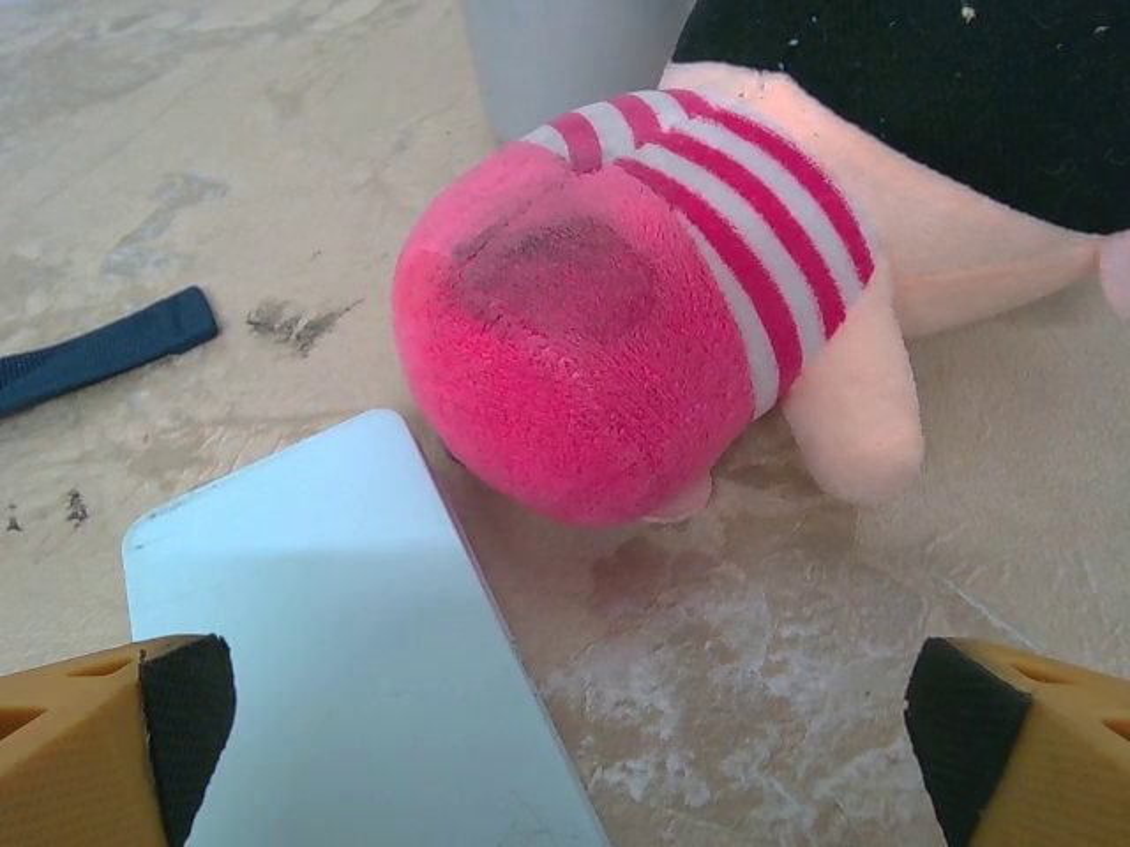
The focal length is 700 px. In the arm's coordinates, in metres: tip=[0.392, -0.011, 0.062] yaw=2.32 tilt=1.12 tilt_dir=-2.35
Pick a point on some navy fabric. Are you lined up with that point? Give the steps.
Navy fabric: pixel (173, 325)
Where the gripper would land if it went straight down: (589, 749)
Gap right in the picture ≈ -0.125 m
Gap up in the picture ≈ 0.121 m
Picture right, in the arm's axes = (cos(yaw), sin(yaw)) = (cos(2.32), sin(2.32)) = (-0.681, 0.732)
Picture up, in the arm's axes = (-sin(yaw), cos(yaw)) = (-0.732, -0.681)
Move = gap right × picture right + gap up × picture up = -0.125 × (-0.681, 0.732) + 0.121 × (-0.732, -0.681) = (-0.003, -0.174) m
Goal = tip + move = (0.392, -0.011) + (-0.003, -0.174) = (0.389, -0.185) m
Length of the move = √((-0.003)² + (-0.174)²) = 0.174 m
Lined up (within 0.02 m)? 0.174 ≥ 0.02, so no
